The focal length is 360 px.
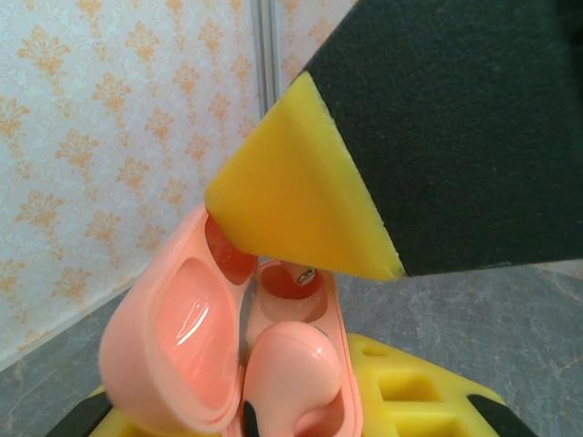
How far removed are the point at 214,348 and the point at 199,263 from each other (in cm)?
1.5

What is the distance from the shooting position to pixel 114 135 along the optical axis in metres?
0.539

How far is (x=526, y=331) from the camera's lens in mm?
472

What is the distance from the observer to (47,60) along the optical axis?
1.450 feet

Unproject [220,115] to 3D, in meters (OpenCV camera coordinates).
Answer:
(-0.139, -0.202, 0.711)

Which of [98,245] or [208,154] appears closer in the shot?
[98,245]

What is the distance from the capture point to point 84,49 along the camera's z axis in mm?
474

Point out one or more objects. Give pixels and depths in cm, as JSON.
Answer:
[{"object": "open salmon-pink charging case", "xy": [172, 350], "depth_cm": 5.5}]

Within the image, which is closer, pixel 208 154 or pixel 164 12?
pixel 164 12

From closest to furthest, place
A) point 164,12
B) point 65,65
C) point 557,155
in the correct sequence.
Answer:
point 557,155
point 65,65
point 164,12

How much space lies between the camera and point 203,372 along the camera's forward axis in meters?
0.058

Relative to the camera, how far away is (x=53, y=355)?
0.462m

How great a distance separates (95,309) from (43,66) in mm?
347

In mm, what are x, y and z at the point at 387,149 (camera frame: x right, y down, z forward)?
(13, -10, 51)

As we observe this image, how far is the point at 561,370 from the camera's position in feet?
1.378

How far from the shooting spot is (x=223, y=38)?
2.194ft

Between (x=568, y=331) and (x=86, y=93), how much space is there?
0.716 metres
